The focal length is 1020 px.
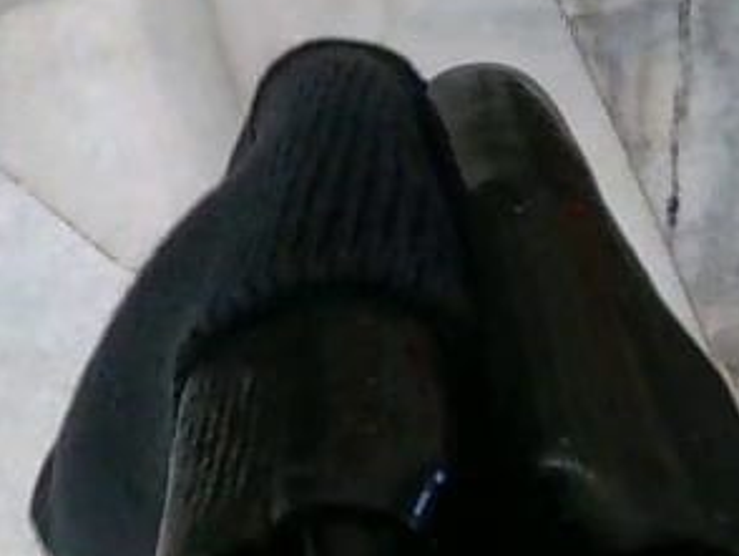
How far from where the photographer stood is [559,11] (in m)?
0.73

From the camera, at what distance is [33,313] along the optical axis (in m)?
0.67

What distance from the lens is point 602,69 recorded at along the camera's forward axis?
28.59 inches

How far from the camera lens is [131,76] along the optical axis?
69.6 centimetres

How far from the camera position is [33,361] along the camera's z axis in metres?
0.67

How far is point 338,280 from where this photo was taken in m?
0.06

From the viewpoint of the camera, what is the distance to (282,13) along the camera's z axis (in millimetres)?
711

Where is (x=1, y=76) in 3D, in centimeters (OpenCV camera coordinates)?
(-25.6, -14.0, 68.8)

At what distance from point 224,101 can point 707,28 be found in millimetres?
344

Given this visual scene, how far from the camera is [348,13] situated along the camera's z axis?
0.71m

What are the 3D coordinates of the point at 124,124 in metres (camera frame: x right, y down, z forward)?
(-0.168, -0.106, 0.691)

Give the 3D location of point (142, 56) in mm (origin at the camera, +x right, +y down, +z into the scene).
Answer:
(-158, -155, 699)

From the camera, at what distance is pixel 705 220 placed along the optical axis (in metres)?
0.72
